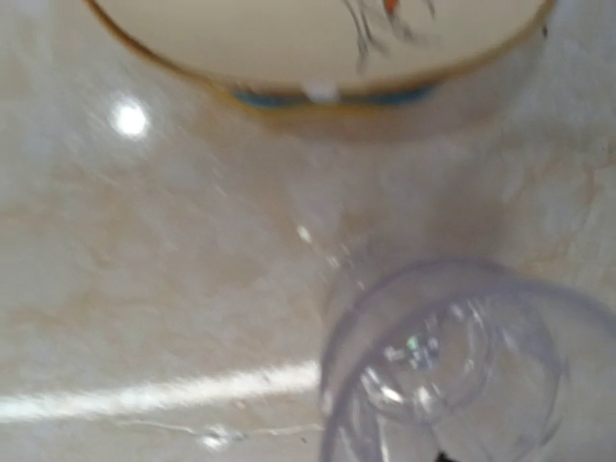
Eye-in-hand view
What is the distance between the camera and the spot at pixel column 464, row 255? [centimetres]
23.9 cm
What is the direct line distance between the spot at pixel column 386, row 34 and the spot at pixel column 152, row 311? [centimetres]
16.6 cm
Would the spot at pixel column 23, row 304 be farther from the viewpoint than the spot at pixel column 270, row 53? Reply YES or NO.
YES
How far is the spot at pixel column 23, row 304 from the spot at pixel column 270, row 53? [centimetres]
18.0 cm
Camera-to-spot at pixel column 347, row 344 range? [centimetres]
24.3 cm
